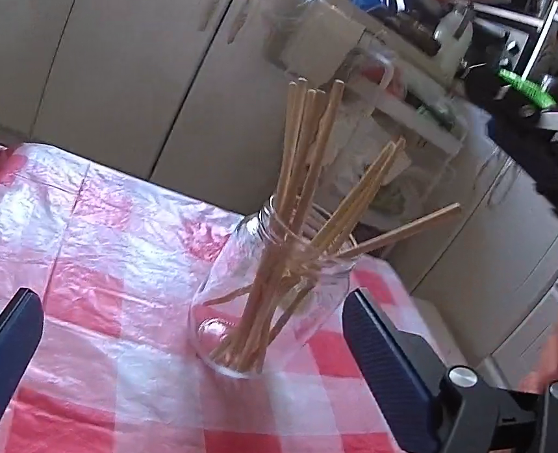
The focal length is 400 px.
[request] Point 167,420: less than 0.1 meters from camera?
[reply] No
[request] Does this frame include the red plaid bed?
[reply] No
